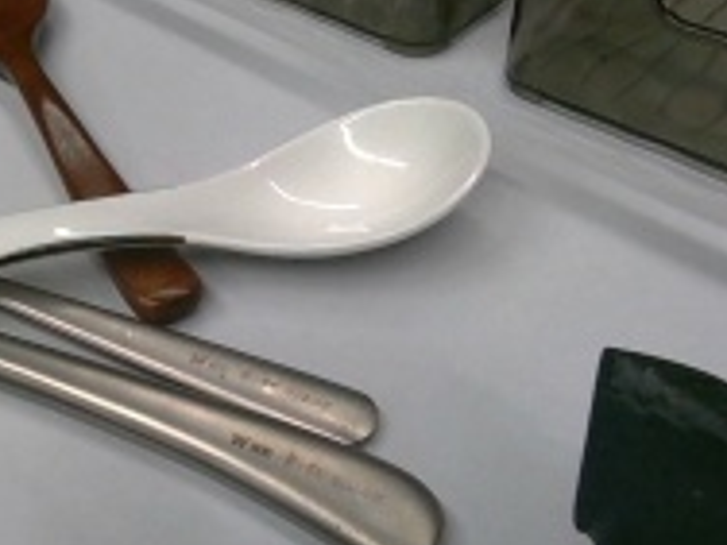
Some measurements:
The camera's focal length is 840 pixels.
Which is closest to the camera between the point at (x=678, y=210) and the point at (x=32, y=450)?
Of the point at (x=678, y=210) and the point at (x=32, y=450), the camera is closer to the point at (x=32, y=450).
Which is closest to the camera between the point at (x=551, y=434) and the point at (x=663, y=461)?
Of the point at (x=551, y=434) and the point at (x=663, y=461), the camera is closer to the point at (x=663, y=461).
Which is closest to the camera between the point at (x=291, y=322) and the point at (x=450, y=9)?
Of the point at (x=291, y=322) and the point at (x=450, y=9), the camera is closer to the point at (x=291, y=322).
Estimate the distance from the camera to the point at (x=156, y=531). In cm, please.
From the viewpoint of this photo, the point at (x=156, y=531) is 14.0 cm away.
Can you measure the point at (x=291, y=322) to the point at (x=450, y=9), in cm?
From the point at (x=291, y=322) to the point at (x=450, y=9) it is 10.8 cm.
